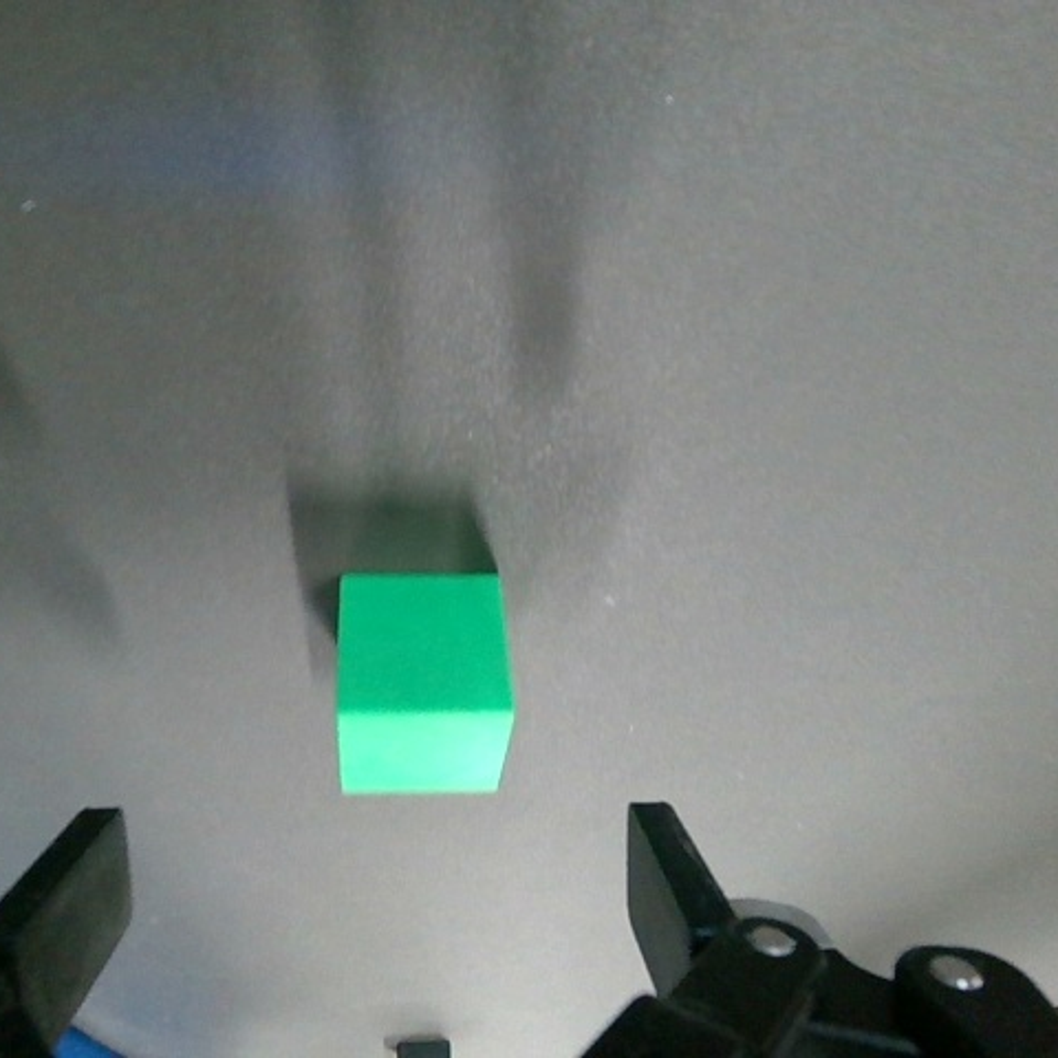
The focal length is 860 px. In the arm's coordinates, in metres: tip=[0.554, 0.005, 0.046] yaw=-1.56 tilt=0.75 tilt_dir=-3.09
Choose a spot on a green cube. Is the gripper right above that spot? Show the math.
Green cube: at (424, 660)
Spot straight below the gripper: (380, 775)
Gap right in the image ~ 0.010 m
Gap up in the image ~ 0.021 m
Image right, in the arm's axes = (cos(yaw), sin(yaw)) = (cos(-1.56), sin(-1.56)) = (0.011, -1.000)
Image up, in the arm's axes = (-sin(yaw), cos(yaw)) = (1.000, 0.011)
Move = gap right * image right + gap up * image up = 0.010 * (0.011, -1.000) + 0.021 * (1.000, 0.011) = (0.021, -0.010) m
Goal = tip + move = (0.554, 0.005) + (0.021, -0.010) = (0.575, -0.005) m
Length of the move = sqrt(0.021**2 + (-0.010)**2) = 0.023 m
Lined up (within 0.02 m)? 0.023 >= 0.02, so no
